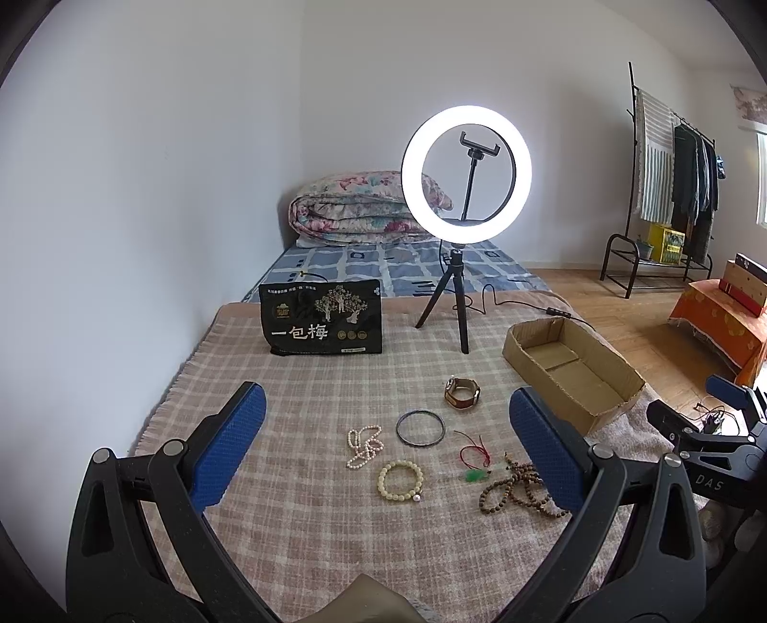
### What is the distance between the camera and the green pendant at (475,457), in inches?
13.8 in

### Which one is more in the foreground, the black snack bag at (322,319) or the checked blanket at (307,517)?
the checked blanket

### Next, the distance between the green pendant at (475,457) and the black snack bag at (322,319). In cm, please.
36.7 cm

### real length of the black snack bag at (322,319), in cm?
23.7 cm

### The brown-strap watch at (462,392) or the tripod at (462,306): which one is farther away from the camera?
the tripod

